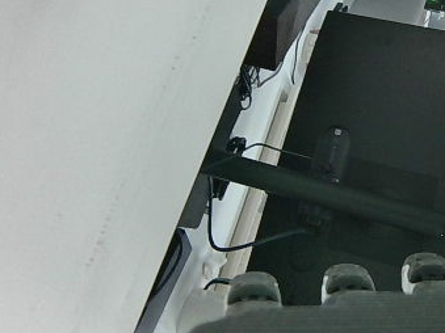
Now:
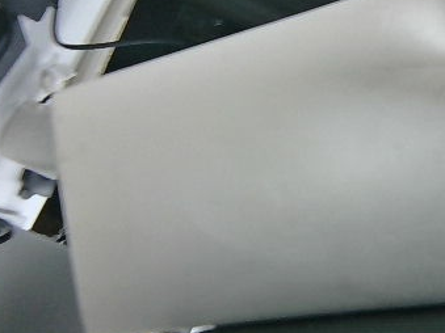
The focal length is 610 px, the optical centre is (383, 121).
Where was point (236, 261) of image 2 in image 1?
out of view
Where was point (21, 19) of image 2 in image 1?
[186, 230]
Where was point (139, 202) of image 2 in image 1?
out of view
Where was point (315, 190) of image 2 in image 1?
out of view
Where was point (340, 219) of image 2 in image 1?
out of view
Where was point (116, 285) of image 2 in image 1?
out of view
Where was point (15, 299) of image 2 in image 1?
out of view
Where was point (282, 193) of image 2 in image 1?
out of view
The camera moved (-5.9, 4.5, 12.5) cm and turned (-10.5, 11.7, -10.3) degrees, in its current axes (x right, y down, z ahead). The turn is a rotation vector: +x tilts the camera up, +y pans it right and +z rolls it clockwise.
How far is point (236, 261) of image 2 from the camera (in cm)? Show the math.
Match in image 1: out of view, so can't triangulate
Depth by eye ≈ 14.6 cm
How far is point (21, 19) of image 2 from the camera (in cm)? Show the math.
Match in image 1: (186, 230)
Lens distortion: small
Without the rotation = (186, 230) rotated by (10.5, -11.7, 10.3) degrees = (32, 70)
Shift in y = 70 - 19 = 51 px
Pixels from centre = 70 - 121 = -51 px
Depth = (focal length × move down - pixels from centre × move ahead) / shift = (610 × 4.5 - (-51) × 12.5) / 51 = (2745 - (-637.5)) / 51 = 3382.5 / 51 = 66.3 cm
